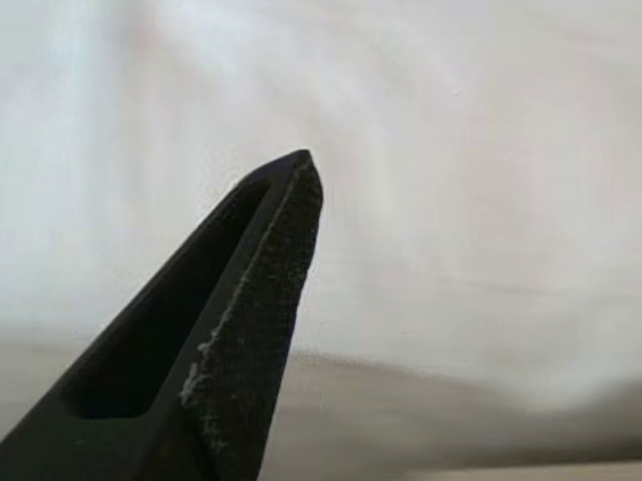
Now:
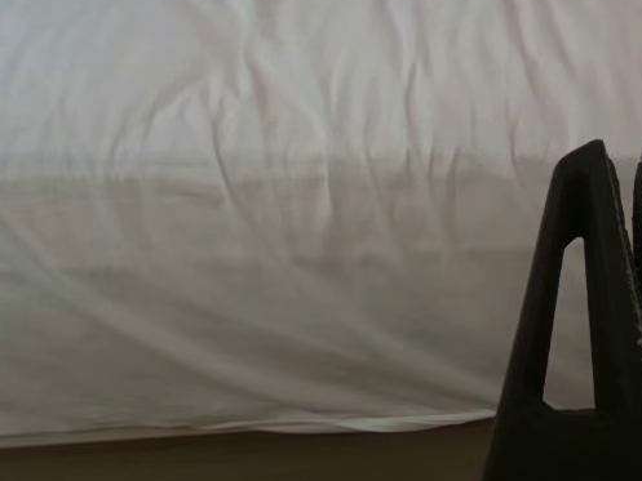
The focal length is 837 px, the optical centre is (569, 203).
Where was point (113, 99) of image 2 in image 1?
out of view
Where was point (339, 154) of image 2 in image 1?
out of view
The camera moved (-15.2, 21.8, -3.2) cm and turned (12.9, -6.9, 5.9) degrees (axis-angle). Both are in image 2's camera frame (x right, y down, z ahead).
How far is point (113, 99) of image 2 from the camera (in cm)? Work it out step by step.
Same point in image 1: out of view, so can't triangulate
Estimated depth ≈ 49.1 cm
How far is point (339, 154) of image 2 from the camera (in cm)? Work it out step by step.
Same point in image 1: out of view, so can't triangulate
Estimated depth ≈ 47.8 cm
